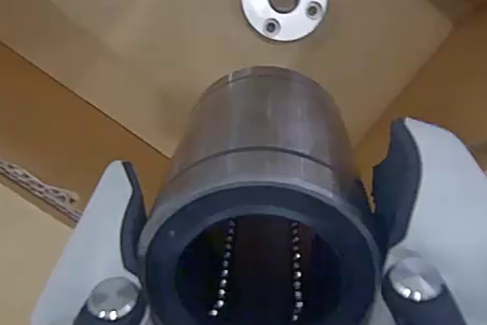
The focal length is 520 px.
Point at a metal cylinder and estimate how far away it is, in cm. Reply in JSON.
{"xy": [259, 245], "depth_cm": 12.2}
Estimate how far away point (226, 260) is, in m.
0.12
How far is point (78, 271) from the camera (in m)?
0.09
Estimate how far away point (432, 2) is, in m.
0.36
